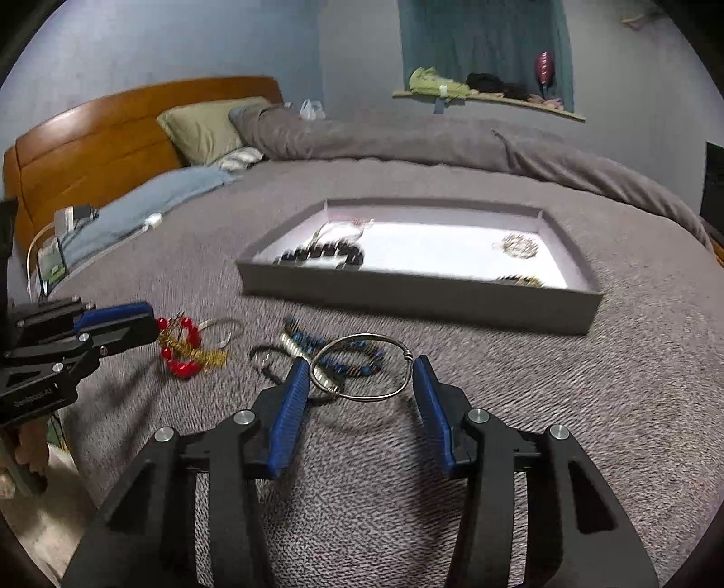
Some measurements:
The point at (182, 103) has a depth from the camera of 0.913 metres.
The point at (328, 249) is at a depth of 0.289 metres.
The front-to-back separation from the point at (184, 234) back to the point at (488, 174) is 0.177 metres.
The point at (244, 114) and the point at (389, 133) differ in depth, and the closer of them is the point at (389, 133).
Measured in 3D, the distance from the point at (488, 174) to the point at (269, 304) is 0.639 metres.
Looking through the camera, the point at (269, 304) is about 0.220 metres away.
